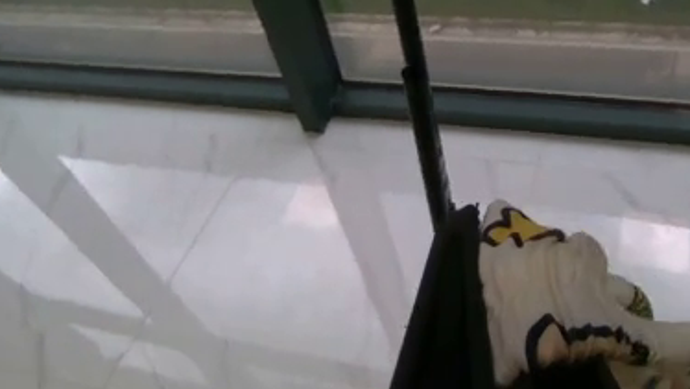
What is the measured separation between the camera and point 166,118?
1.817 meters

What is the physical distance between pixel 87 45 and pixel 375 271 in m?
1.126

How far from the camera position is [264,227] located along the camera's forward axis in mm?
1487

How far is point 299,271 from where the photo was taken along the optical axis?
54.26 inches

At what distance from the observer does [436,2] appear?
137.7 centimetres

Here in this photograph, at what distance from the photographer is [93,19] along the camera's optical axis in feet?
5.856

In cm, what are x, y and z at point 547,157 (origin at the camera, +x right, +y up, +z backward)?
(48.6, 9.0, -141.1)

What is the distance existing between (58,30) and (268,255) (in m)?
0.970

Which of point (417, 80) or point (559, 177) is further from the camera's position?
point (559, 177)

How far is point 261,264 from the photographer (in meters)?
1.420

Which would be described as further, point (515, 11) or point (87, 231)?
point (87, 231)

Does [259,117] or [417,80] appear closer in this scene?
[417,80]

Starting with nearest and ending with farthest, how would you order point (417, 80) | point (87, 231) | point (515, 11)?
point (417, 80) → point (515, 11) → point (87, 231)

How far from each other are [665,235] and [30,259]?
1.498 m

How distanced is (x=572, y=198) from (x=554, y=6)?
420 mm

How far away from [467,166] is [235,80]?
0.700m

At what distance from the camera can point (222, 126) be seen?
1.743 meters

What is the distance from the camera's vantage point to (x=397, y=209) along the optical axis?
1.424 m

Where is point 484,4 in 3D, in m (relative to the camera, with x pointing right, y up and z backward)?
(0.311, 0.421, -1.339)

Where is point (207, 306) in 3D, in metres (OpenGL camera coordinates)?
(-0.300, -0.252, -1.379)

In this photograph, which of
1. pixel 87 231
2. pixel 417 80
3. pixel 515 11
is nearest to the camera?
pixel 417 80

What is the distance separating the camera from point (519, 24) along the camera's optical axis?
1343 millimetres

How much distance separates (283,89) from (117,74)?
1.738ft
